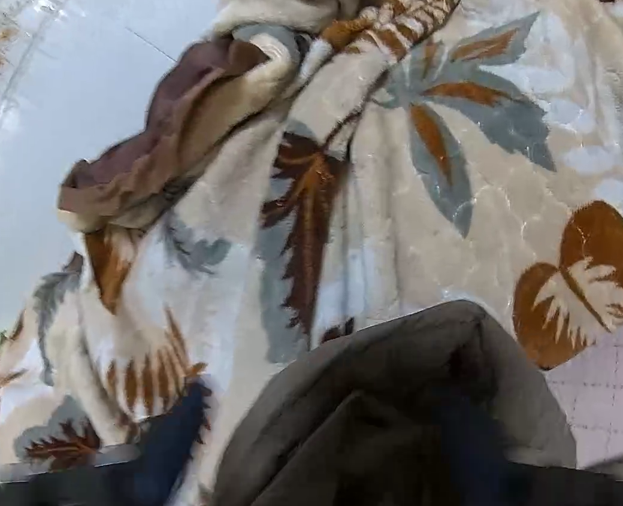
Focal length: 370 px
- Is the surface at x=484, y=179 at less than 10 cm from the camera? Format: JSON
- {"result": false}
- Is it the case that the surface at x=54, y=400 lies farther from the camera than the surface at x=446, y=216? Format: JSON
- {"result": true}
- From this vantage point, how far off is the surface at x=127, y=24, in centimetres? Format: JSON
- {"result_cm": 31.3}
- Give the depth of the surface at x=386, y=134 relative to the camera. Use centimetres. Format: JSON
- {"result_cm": 20.6}
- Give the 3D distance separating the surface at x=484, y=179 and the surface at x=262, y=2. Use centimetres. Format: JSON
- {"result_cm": 20.7}
